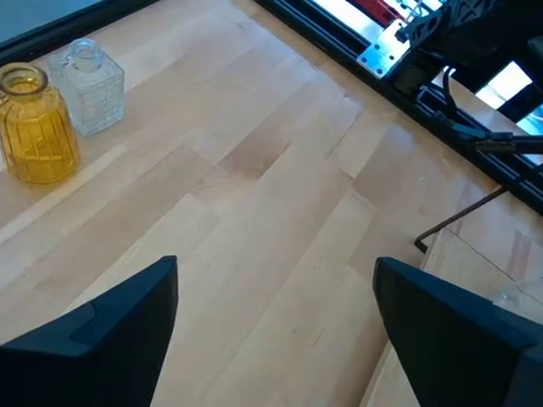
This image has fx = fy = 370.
which farther the point at (268, 101) vs the amber vase at (35, 135): The point at (268, 101)
which farther the point at (420, 189) vs the point at (458, 351): The point at (420, 189)
which farther the point at (164, 295) vs the point at (115, 347): The point at (164, 295)
